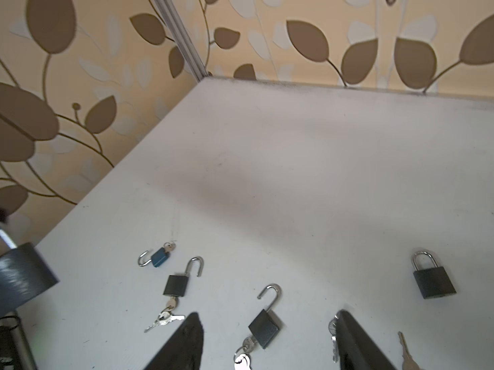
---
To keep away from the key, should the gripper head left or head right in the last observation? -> left
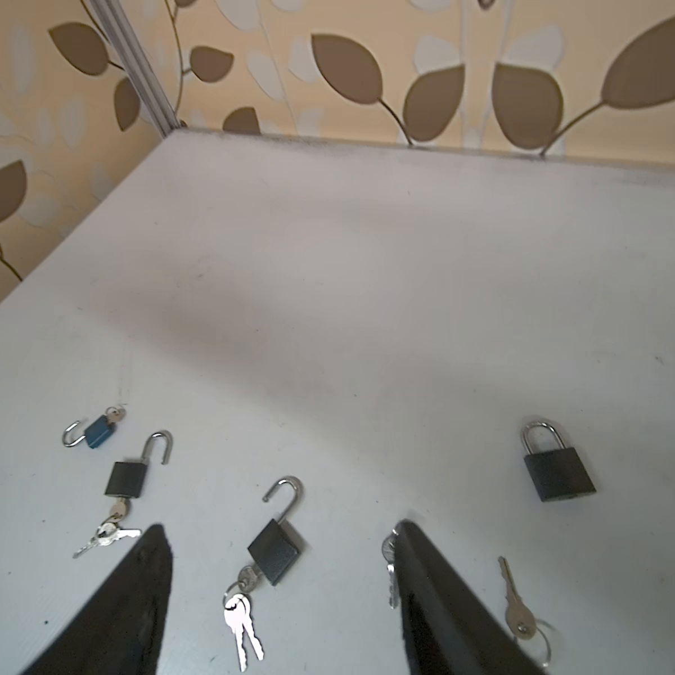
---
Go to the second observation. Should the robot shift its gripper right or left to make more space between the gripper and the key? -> left
